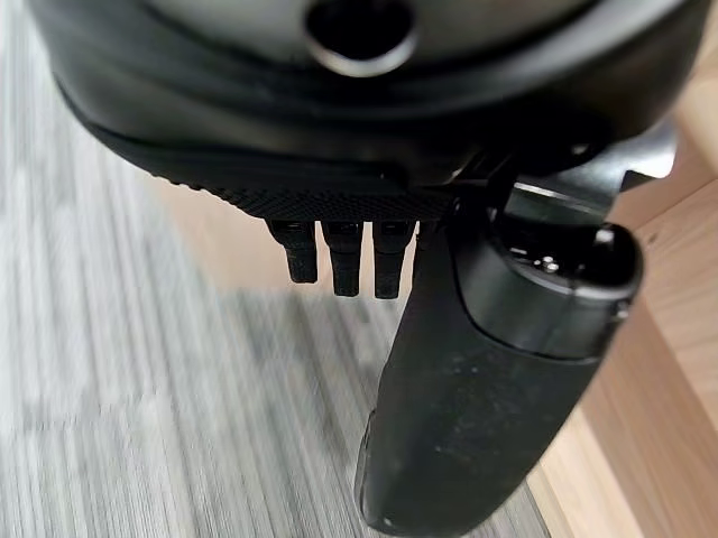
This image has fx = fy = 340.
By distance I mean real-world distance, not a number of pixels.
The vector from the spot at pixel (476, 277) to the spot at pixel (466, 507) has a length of 0.056 m.
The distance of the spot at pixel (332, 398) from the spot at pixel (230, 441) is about 0.148 m.
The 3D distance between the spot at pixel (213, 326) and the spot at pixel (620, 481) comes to 0.607 m.
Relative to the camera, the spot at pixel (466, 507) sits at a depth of 0.077 m.
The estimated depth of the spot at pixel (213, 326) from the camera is 0.519 m.
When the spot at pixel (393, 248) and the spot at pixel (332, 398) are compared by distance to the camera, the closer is the spot at pixel (393, 248).
